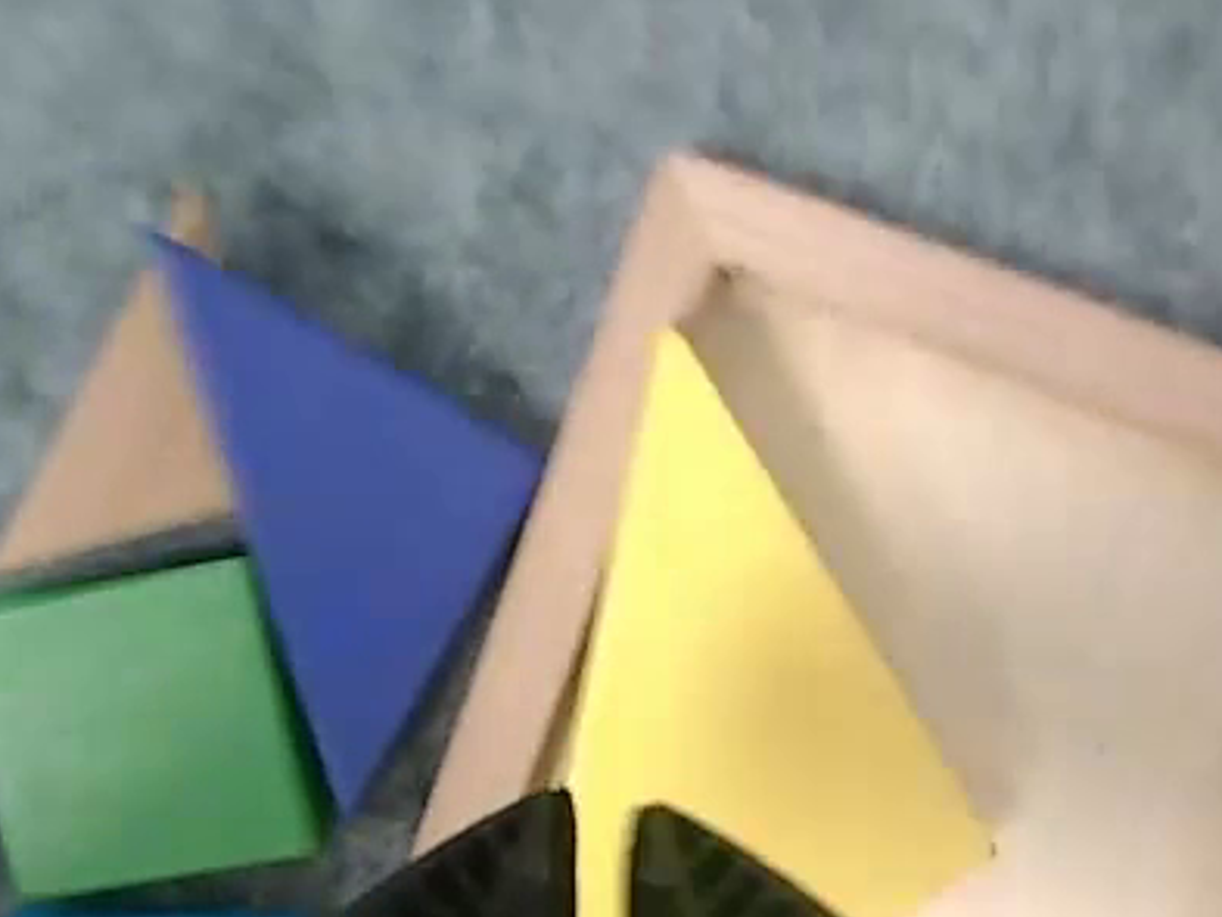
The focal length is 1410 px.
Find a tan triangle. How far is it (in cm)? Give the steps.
Position in the image: (125, 449)
Endpoints: (65, 417), (230, 504)
Size in the image = √((230 − 65)² + (504 − 417)²) = 187 px
Physical size ≈ 2.2 cm
Depth = focal length × physical size / size in the image = 1410 × 2.2 / 187 = 16.6 cm
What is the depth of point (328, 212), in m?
0.17
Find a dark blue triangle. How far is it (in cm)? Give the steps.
Position in the image: (343, 511)
Endpoints: (242, 525), (508, 438)
Size in the image = √((508 − 242)² + (525 − 438)²) = 280 px
Physical size ≈ 3.2 cm
Depth = focal length × physical size / size in the image = 1410 × 3.2 / 280 = 16.1 cm
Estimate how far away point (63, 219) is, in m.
0.18
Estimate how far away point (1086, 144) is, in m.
0.16
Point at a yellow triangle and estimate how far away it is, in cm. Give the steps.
Position in the image: (750, 682)
Endpoints: (567, 753), (986, 830)
Size in the image = √((986 − 567)² + (830 − 753)²) = 426 px
Physical size ≈ 4.8 cm
Depth = focal length × physical size / size in the image = 1410 × 4.8 / 426 = 15.9 cm
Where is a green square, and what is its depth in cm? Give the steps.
Position in the image: (138, 719)
Endpoints: (99, 577), (178, 878)
Size in the image = √((178 − 99)² + (878 − 577)²) = 311 px
Physical size ≈ 3.6 cm
Depth = focal length × physical size / size in the image = 1410 × 3.6 / 311 = 16.3 cm
